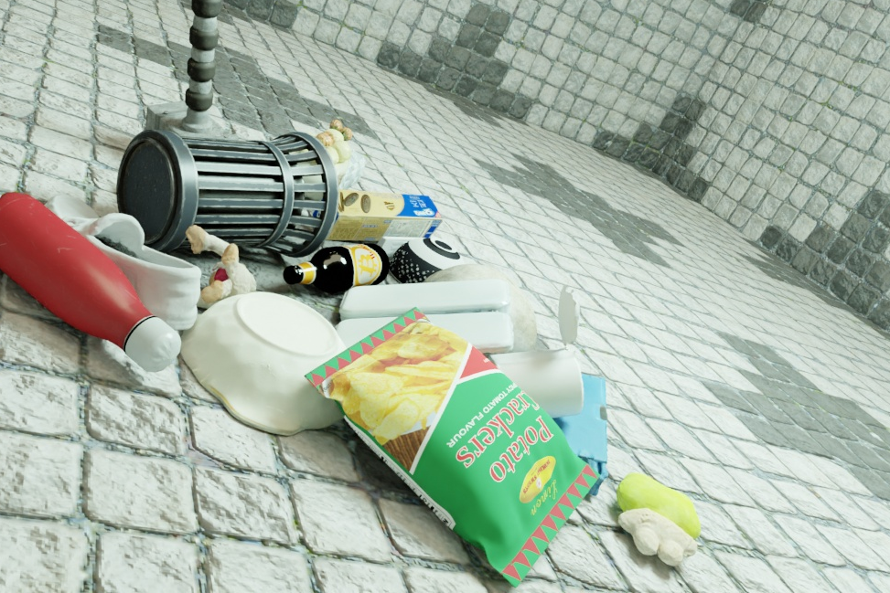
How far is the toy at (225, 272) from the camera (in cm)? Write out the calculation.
Edge pixels: (193, 224), (208, 308)
True span ≈ 9.3 cm
Span in the image = sqrt((208 - 193)^2 + (308 - 224)^2) = 85 px
Focal length ≈ 840 px
Depth = focal length * true span / span in the image = 840 * 9.3 / 85 = 91.9 cm
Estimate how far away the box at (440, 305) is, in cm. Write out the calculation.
Edge pixels: (337, 323), (512, 323)
True span ≈ 20.5 cm
Span in the image = 512 - 337 = 175 px
Depth = focal length * true span / span in the image = 840 * 20.5 / 175 = 98.4 cm
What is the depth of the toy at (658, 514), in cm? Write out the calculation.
Edge pixels: (628, 474), (678, 565)
True span ≈ 10.7 cm
Span in the image = sqrt((678 - 628)^2 + (565 - 474)^2) = 104 px
Depth = focal length * true span / span in the image = 840 * 10.7 / 104 = 86.4 cm
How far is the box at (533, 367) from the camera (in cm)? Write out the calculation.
Edge pixels: (496, 366), (572, 294)
True span ≈ 11.6 cm
Span in the image = sqrt((572 - 496)^2 + (366 - 294)^2) = 105 px
Depth = focal length * true span / span in the image = 840 * 11.6 / 105 = 92.8 cm
